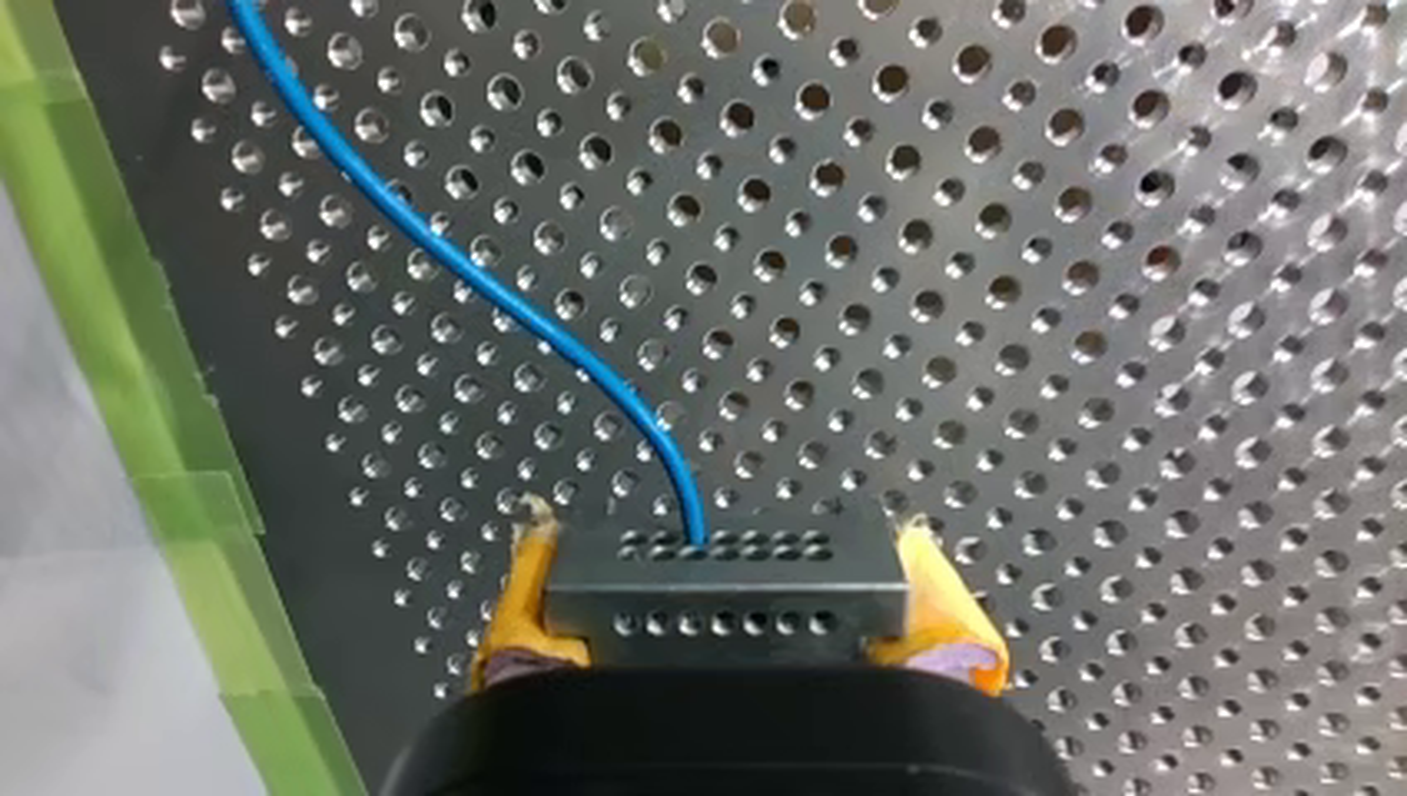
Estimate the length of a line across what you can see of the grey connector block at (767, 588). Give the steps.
Actual size ≈ 4.0 cm
Edge pixels: (545, 608), (902, 576)
Size in the image = √((902 − 545)² + (608 − 576)²) = 358 px
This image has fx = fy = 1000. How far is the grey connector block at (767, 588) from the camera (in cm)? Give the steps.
Depth = focal length × actual size ÷ size in the image = 1000 × 4.0 ÷ 358 = 11.2 cm
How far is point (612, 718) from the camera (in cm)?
8.1
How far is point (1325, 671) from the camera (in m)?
0.310
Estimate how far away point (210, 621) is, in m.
0.363
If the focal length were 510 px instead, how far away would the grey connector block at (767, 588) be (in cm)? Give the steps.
Depth = focal length × actual size ÷ size in the image = 510 × 4.0 ÷ 358 = 5.7 cm
